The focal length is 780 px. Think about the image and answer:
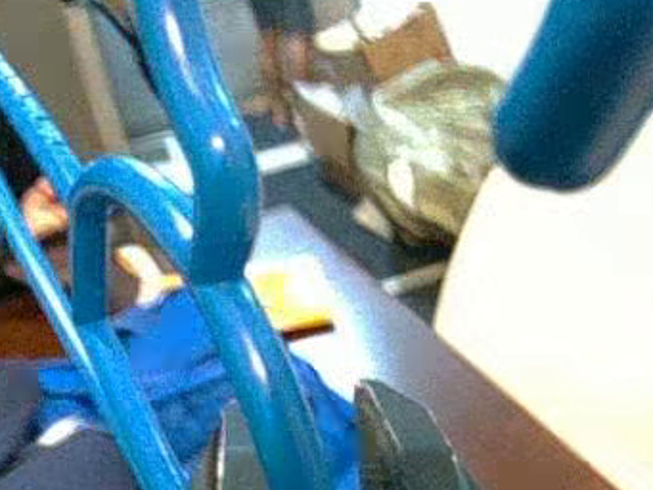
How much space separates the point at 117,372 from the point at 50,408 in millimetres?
392

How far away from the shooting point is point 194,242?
7.5 cm

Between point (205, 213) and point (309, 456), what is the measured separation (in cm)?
2.6

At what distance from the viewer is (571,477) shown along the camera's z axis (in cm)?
40.6

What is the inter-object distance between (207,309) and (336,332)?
0.49 meters

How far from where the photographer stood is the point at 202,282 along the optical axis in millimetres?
79

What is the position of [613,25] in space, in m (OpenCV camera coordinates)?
(0.024, -0.019, 0.070)

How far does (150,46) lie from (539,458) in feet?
1.31

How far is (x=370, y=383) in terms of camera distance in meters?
0.10

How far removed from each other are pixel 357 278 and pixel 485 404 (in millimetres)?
205

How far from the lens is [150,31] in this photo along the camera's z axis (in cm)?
7.0

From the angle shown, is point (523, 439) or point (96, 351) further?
point (523, 439)

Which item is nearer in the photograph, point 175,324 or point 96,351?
point 96,351

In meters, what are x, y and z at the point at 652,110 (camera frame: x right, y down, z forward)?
(0.029, -0.012, 0.073)

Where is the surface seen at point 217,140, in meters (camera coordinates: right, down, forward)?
(-0.010, -0.009, 0.069)

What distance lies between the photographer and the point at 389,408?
0.318 feet

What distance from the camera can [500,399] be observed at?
475 mm

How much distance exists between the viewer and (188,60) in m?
0.07

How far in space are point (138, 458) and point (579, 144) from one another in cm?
8.0

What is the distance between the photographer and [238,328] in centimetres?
7.8
